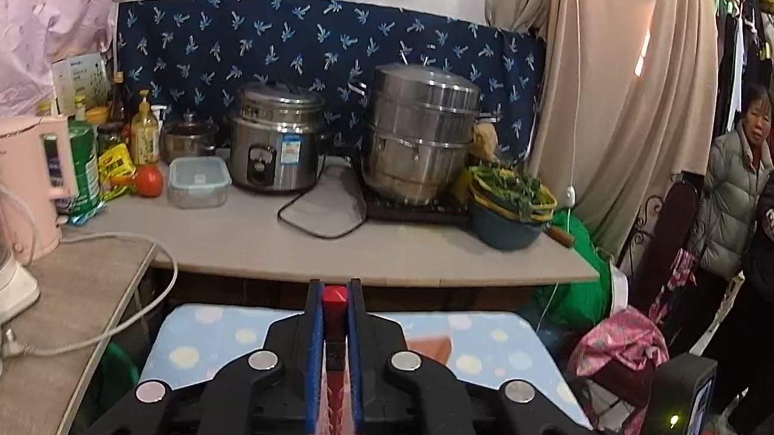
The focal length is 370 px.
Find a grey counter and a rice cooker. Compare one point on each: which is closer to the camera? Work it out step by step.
Grey counter: pixel (394, 248), depth ≈ 79.1 cm
Rice cooker: pixel (278, 141), depth ≈ 87.3 cm
Comparison: 79.1 < 87.3
Answer: grey counter
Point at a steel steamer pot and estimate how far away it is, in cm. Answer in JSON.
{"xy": [421, 135], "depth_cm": 81.1}
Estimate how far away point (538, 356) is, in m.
0.546
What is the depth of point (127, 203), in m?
0.796
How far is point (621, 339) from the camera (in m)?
0.837
